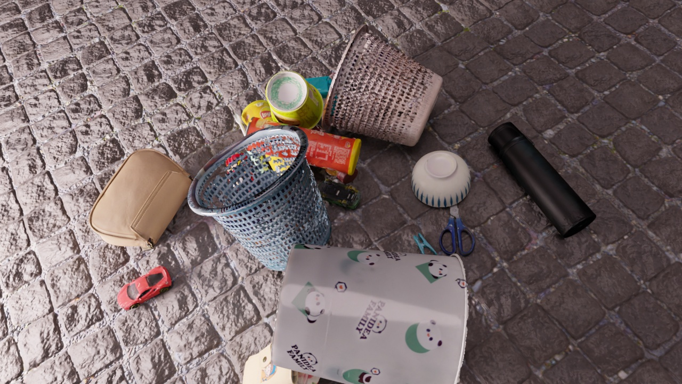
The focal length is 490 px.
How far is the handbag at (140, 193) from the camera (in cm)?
99.0
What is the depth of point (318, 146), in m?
0.91
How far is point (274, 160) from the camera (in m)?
1.00
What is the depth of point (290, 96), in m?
0.90
